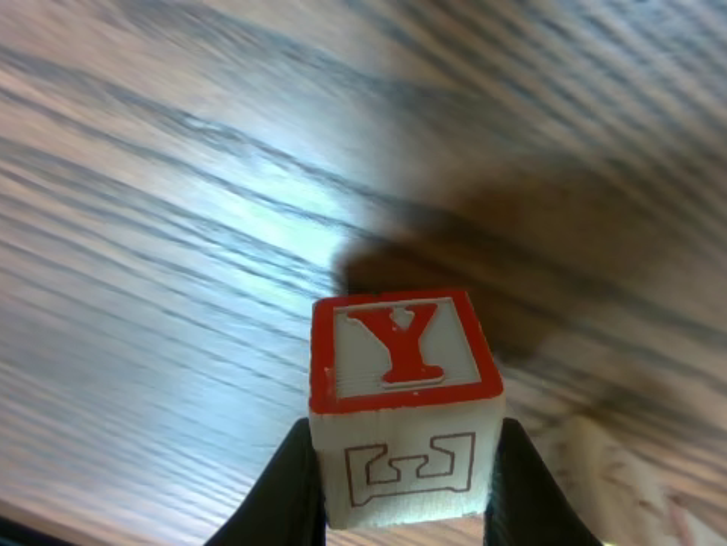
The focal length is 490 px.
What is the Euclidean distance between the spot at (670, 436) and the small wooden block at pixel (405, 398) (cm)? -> 7 cm
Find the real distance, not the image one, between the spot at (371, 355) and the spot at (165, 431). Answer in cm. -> 8 cm
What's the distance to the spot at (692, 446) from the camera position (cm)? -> 11 cm
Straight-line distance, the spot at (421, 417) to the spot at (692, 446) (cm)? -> 8 cm
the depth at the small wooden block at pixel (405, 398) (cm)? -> 8 cm
